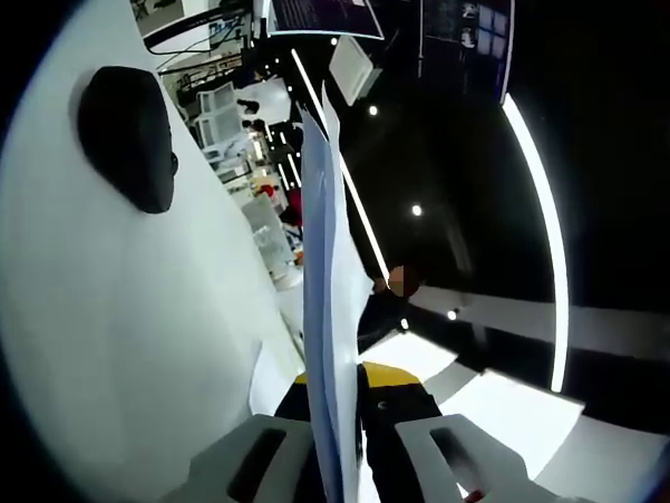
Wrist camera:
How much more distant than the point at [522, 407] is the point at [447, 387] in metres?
1.08
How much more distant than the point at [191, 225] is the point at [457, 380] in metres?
2.55
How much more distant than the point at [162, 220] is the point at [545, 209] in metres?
1.03
